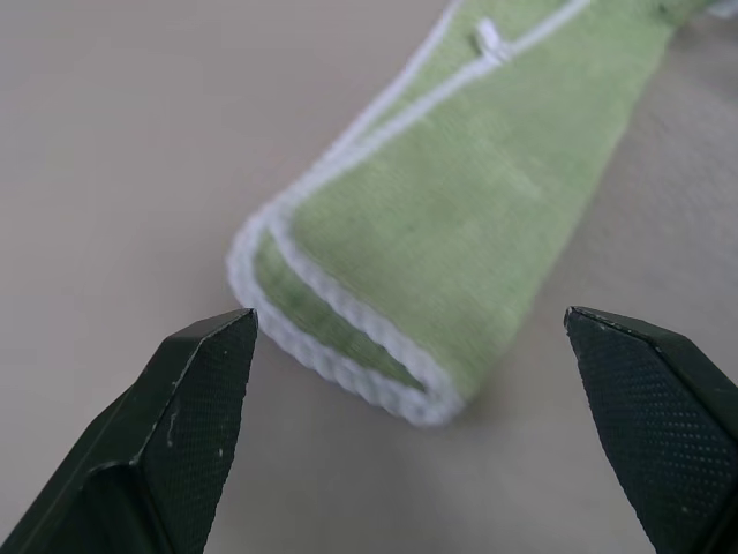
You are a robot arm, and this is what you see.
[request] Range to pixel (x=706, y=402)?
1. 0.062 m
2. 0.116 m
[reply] 1
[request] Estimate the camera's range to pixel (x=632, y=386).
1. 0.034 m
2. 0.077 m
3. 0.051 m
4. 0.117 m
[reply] 2
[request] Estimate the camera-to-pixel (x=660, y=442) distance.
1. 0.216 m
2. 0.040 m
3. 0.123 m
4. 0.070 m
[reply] 4
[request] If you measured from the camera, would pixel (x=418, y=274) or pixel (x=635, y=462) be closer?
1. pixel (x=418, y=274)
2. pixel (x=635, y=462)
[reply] 2
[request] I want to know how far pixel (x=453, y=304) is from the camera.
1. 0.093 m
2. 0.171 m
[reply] 2
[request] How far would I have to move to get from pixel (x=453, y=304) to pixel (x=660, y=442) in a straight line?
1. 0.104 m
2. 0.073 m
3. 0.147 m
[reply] 1
